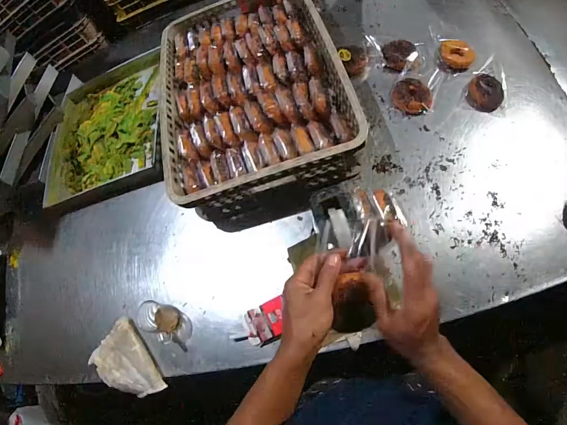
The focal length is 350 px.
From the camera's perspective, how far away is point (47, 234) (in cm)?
84.3

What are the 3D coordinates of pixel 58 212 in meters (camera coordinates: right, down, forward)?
(-0.651, -0.016, 0.845)

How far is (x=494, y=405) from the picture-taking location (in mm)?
328

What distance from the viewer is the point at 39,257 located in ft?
2.738

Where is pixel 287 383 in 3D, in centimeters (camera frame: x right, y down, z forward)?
(0.2, 19.9, 37.0)

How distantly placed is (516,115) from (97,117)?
112.5 cm

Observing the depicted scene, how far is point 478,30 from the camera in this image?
76.4 cm

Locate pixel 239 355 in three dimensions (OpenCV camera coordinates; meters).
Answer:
(-0.093, 0.285, 0.648)

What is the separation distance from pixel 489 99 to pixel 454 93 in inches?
3.48

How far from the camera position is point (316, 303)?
384mm

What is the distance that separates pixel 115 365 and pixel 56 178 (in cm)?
57.0

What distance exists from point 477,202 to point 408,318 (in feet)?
1.382

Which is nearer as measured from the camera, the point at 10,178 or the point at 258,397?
the point at 258,397

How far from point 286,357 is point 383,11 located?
0.926 metres

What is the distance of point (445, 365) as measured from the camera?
1.171ft

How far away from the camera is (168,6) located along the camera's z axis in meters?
1.223

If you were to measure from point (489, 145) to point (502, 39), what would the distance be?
38.1 cm

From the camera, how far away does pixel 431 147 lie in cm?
71.3

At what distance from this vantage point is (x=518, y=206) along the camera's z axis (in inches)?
24.28
